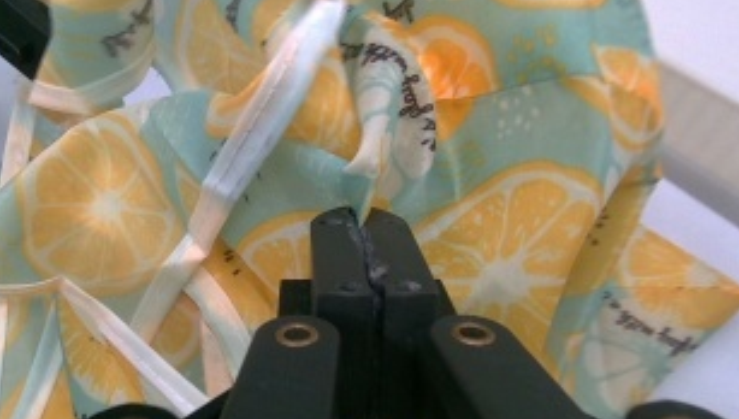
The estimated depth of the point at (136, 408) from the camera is 5.7 cm.
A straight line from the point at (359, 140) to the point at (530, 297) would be 5.4 cm long.
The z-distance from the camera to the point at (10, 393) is 14.2 cm.
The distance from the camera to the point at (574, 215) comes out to 11.9 cm.
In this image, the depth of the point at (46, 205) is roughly 13.9 cm.
